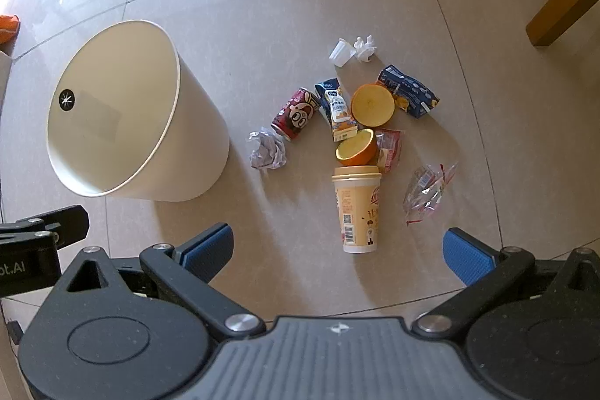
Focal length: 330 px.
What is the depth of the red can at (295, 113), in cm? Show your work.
Physical size: about 8.9 cm
Opposite edges: (279, 134), (312, 92)
Size in pixels = sqrt((312 - 279)^2 + (134 - 92)^2) = 53 px
Depth = focal length * physical size / size in pixels = 330 * 8.9 / 53 = 55.4 cm
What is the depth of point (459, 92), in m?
0.599
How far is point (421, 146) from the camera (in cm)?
57.4
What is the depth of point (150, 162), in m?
0.301
